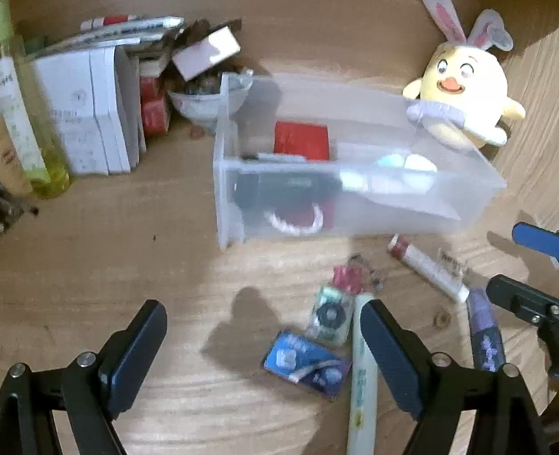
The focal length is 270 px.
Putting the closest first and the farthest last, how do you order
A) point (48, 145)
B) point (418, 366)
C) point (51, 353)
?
point (418, 366), point (51, 353), point (48, 145)

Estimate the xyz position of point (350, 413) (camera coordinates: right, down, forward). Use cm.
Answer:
(4.4, 11.0, 13.2)

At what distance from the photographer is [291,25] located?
0.998ft

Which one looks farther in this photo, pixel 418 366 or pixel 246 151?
pixel 246 151

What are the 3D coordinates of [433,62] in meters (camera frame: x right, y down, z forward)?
(0.254, -0.265, 0.332)

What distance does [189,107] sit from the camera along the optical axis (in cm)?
27.5

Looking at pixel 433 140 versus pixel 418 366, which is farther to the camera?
pixel 433 140

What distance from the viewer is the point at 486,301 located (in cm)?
17.0

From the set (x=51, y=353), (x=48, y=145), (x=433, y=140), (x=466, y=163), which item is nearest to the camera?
(x=51, y=353)

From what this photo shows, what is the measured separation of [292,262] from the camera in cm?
20.2

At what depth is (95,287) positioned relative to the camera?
16.4 cm

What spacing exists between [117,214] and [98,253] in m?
0.04

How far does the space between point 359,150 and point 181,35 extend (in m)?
0.25

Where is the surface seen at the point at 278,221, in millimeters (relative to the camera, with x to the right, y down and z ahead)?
(-1, -4, 192)

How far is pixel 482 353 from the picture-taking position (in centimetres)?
14.5

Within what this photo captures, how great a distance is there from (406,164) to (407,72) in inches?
10.30

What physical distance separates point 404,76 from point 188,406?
0.53 metres

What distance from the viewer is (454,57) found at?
11.24 inches

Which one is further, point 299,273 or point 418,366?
point 299,273

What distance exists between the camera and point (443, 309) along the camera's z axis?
18.5 cm

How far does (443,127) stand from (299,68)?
221 millimetres

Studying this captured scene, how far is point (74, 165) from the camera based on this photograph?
228mm

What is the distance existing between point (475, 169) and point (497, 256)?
9.8 centimetres
